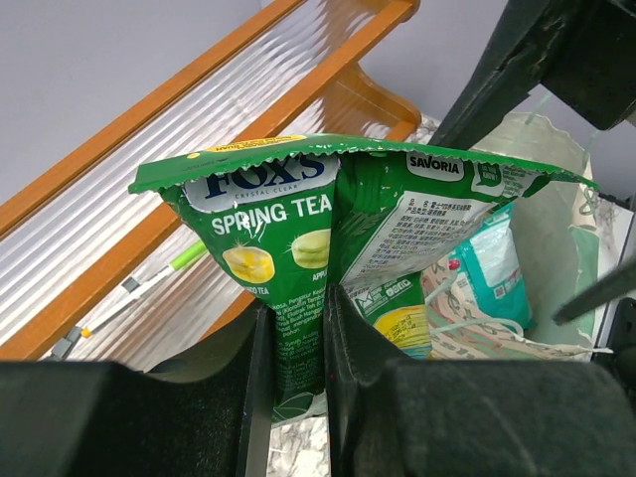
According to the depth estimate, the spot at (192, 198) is ninety-eight millimetres from the camera.
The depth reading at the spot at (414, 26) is six hundred fourteen millimetres.
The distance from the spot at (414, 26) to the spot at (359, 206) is six hundred sixteen millimetres.
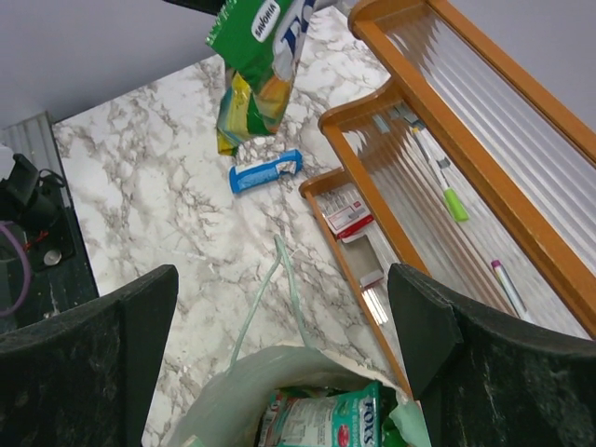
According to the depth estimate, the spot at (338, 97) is seven hundred thirty-eight millimetres from the camera.
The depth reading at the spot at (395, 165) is four hundred sixty-seven millimetres.
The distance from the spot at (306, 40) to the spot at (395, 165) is five hundred fifteen millimetres.
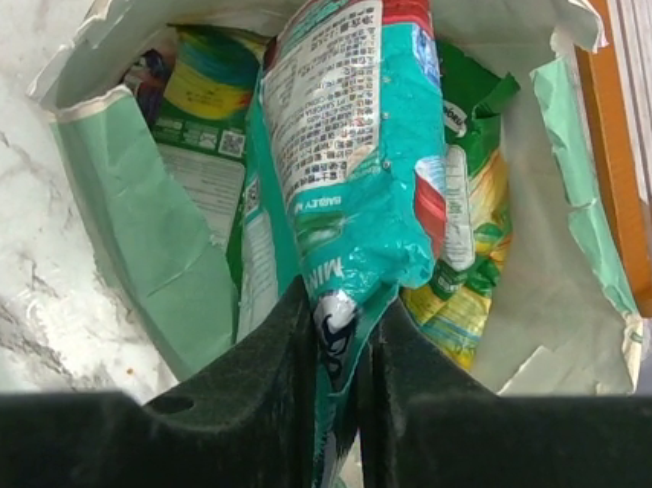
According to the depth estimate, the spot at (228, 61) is three hundred twelve millimetres from the camera.
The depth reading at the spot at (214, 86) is three hundred ten millimetres.
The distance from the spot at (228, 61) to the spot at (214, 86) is fifteen millimetres.
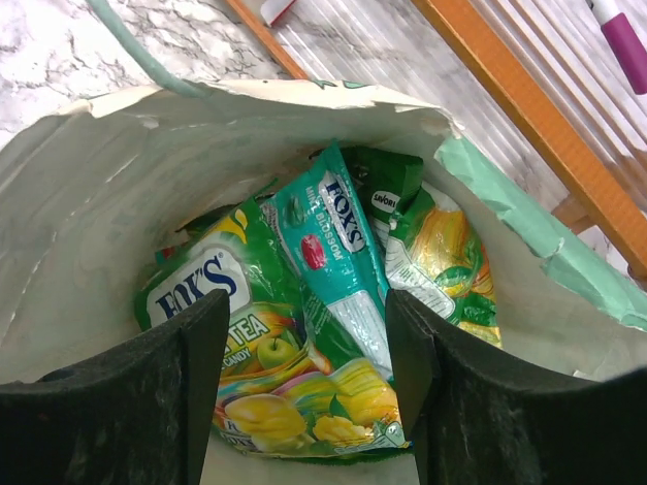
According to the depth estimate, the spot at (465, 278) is one hundred ninety-four millimetres from the camera.
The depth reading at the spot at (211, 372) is one hundred twenty-two millimetres.
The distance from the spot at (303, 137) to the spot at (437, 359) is one hundred thirty-one millimetres.
